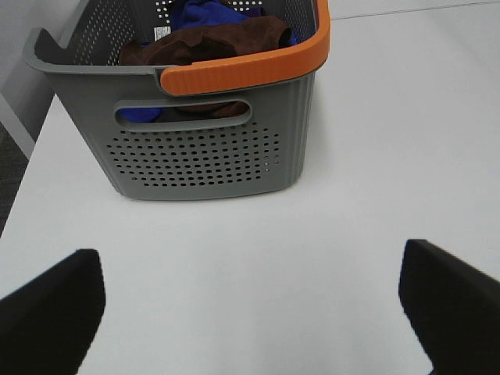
depth of the grey perforated orange-rimmed plastic basket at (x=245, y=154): 393 mm
